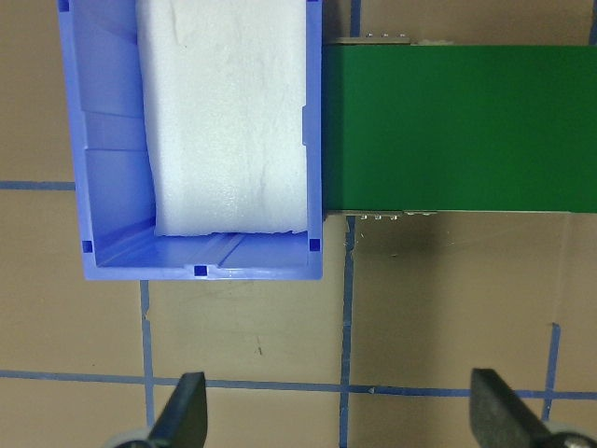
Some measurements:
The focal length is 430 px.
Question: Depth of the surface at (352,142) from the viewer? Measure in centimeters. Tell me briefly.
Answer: The distance between the lens and the surface at (352,142) is 39.8 cm.

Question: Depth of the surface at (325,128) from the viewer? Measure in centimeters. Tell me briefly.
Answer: The distance between the lens and the surface at (325,128) is 39.7 cm.

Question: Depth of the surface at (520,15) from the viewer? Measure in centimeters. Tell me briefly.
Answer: The distance between the lens and the surface at (520,15) is 43.9 cm.

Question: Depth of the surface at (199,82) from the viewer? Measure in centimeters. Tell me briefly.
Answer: The distance between the lens and the surface at (199,82) is 43.4 cm.

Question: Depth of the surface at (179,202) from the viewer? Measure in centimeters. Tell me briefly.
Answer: The distance between the lens and the surface at (179,202) is 45.5 cm.

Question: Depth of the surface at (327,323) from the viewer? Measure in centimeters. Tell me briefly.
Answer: The distance between the lens and the surface at (327,323) is 50.9 cm.

